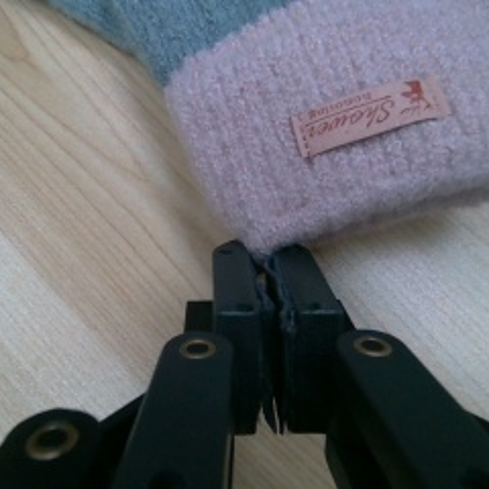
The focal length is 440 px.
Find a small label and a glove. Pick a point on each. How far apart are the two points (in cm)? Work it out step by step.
Small label: at (398, 104), depth: about 9.5 cm
Glove: at (359, 111), depth: about 9.7 cm
Offset across the image: about 0.8 cm
Depth offset = 9.7 - 9.5 = 0.2 cm
Straight-line distance = sqrt(offset across the image^2 + depth offset^2) = sqrt(0.8^2 + 0.2^2) = 0.8 cm
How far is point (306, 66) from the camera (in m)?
0.10
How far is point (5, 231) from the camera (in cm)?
11.8
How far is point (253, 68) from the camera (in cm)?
10.3
